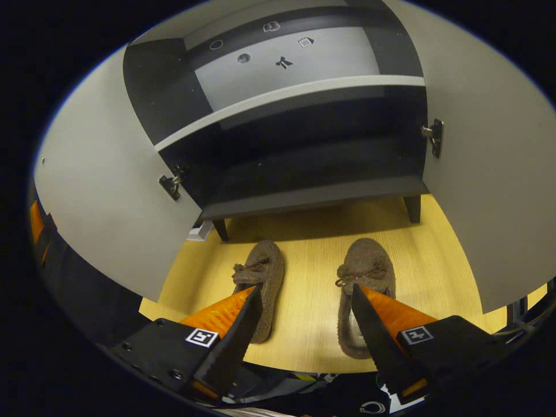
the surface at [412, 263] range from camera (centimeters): 26.5
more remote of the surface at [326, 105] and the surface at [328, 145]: surface at [328, 145]
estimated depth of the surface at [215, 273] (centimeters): 41.1
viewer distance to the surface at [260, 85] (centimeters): 39.5
